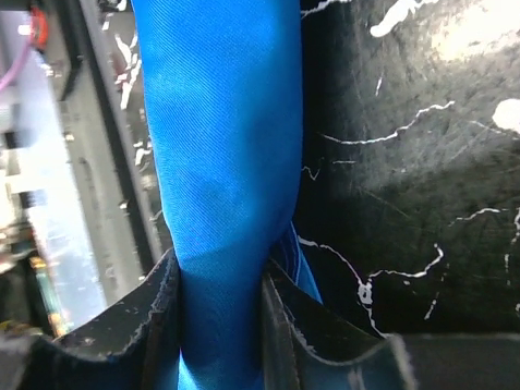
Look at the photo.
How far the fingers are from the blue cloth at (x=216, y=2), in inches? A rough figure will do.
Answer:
3 inches
